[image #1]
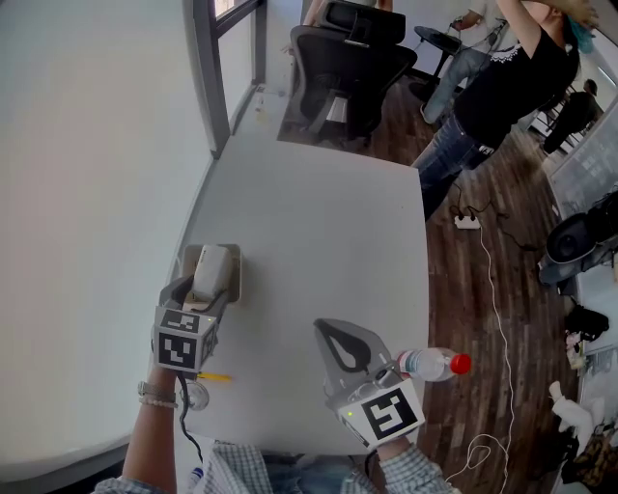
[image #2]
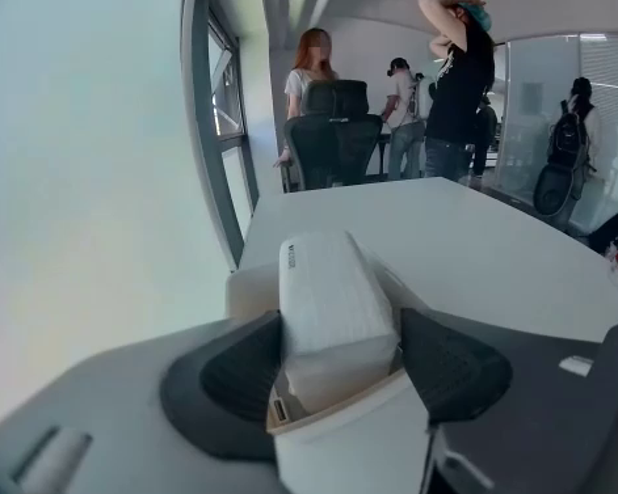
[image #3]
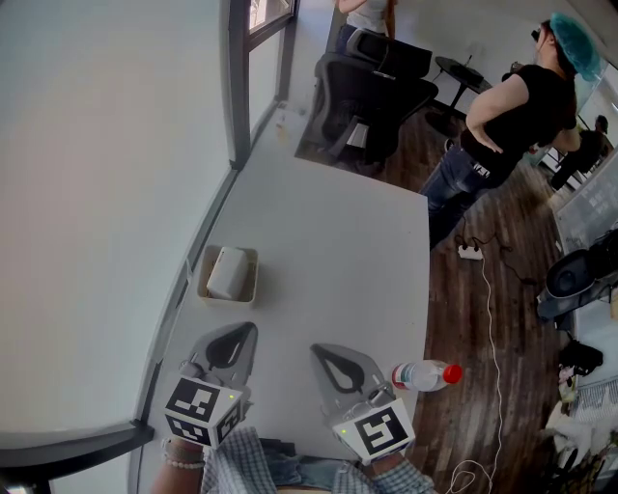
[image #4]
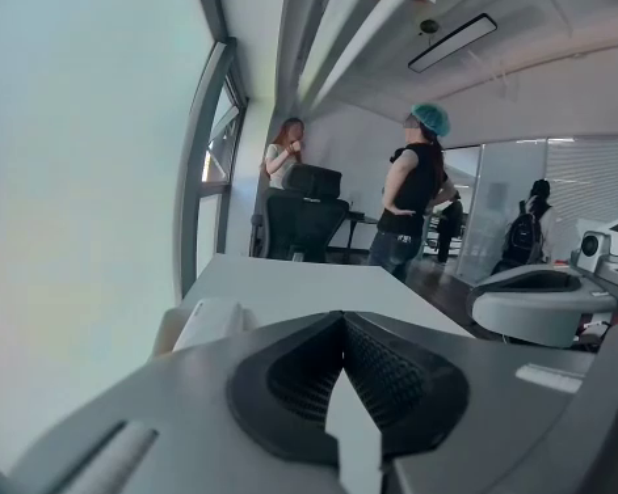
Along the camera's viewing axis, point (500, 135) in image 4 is 189.5 centimeters out.
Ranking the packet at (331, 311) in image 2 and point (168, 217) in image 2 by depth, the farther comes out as point (168, 217) in image 2.
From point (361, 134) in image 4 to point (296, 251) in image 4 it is 261.9 centimeters.
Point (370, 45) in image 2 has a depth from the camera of 184.2 centimeters.
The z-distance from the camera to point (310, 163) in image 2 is 100.8 centimeters.
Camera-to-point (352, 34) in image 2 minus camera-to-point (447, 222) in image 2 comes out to 142.3 centimeters.
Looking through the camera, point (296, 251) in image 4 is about 126.0 centimeters away.
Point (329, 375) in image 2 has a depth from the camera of 8.8 centimeters.
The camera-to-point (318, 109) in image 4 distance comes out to 260.6 centimeters.
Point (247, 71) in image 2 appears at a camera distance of 129.4 centimeters.
